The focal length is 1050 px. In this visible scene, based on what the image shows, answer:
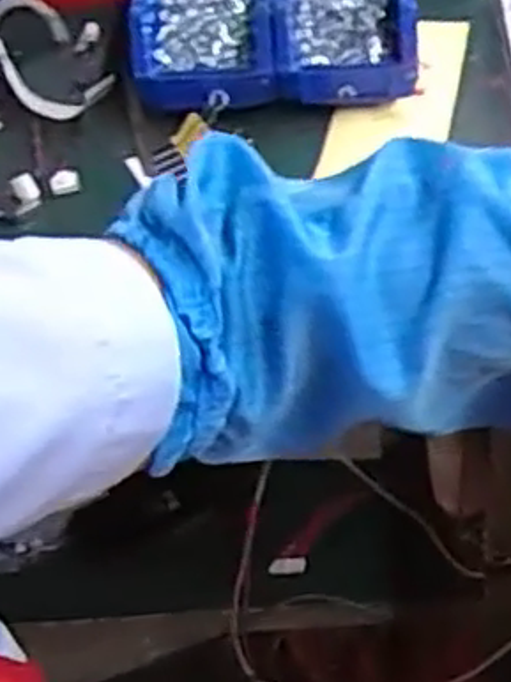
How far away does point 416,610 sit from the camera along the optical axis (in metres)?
1.04

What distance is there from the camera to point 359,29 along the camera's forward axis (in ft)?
2.67

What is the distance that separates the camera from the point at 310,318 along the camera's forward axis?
32.9cm

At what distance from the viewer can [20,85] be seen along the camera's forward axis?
85.3 centimetres

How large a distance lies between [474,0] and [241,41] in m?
0.23

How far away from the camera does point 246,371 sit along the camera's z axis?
1.142ft

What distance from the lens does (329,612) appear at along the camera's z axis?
101.2 cm

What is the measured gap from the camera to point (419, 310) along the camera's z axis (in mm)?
336

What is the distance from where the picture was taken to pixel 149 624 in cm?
103.1

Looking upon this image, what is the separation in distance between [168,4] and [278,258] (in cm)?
54.1

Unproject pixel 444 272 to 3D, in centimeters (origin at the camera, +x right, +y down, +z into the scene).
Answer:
(6.0, -2.1, 33.0)

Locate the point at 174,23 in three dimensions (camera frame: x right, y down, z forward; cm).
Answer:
(-5.7, -23.2, 81.0)

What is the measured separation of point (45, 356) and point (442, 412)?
0.15 meters

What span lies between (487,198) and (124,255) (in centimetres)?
11.6

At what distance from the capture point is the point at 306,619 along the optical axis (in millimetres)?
1020

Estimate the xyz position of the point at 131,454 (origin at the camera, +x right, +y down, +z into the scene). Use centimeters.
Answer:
(-3.8, 3.6, 33.2)
